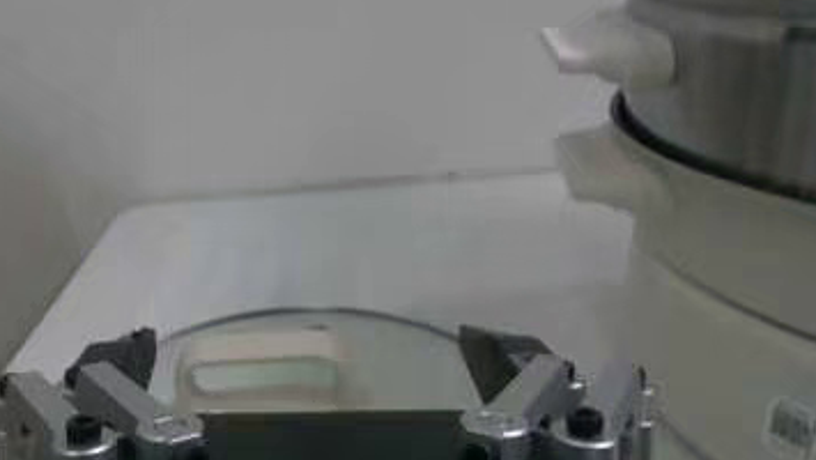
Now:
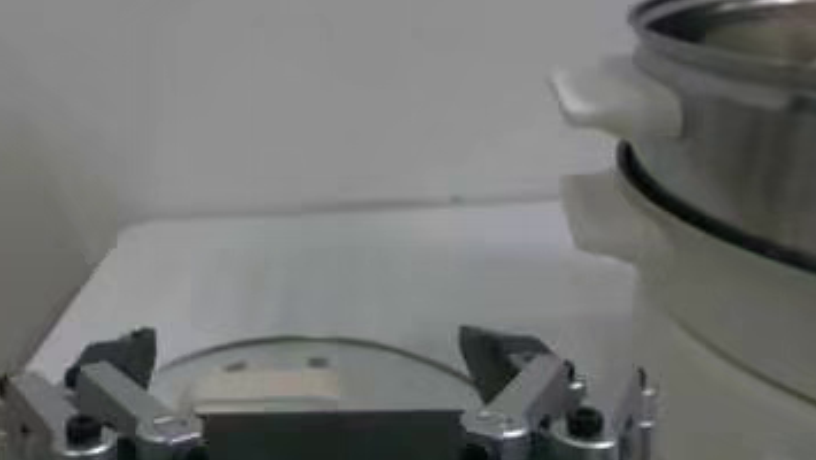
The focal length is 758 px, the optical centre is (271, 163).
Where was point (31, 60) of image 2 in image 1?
[21, 46]
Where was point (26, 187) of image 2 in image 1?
[19, 174]
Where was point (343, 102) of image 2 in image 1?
[336, 80]
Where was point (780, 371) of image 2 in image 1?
[779, 309]
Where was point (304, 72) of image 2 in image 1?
[296, 51]
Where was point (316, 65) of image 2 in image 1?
[307, 43]
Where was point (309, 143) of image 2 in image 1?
[302, 123]
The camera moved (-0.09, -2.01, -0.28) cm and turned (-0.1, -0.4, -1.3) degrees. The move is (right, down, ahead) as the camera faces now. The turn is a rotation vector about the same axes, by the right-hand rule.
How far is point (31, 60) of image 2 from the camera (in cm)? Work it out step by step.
Match in image 1: (21, 46)
Lens distortion: small
Without the rotation = (21, 46) rotated by (0.1, 0.4, 1.3) degrees = (30, 39)
Disparity in y = 39 − 60 = -21 px
Pixels from centre = 39 − 163 = -124 px
Depth = (focal length × move down − pixels from centre × move ahead) ÷ disparity = (758 × (-2.01) − (-124) × (-0.28)) ÷ (-21) = (-1523.58 − 34.72) ÷ (-21) = -1558.3 ÷ (-21) = 74.2 cm
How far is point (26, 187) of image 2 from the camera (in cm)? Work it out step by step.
Match in image 1: (19, 174)
Lens distortion: small
Without the rotation = (19, 174) rotated by (0.1, 0.4, 1.3) degrees = (25, 167)
Disparity in y = 167 − 187 = -20 px
Pixels from centre = 167 − 163 = 4 px
Depth = (focal length × move down − pixels from centre × move ahead) ÷ disparity = (758 × (-2.01) − 4 × (-0.28)) ÷ (-20) = (-1523.58 − (-1.12)) ÷ (-20) = -1522.46 ÷ (-20) = 76.1 cm
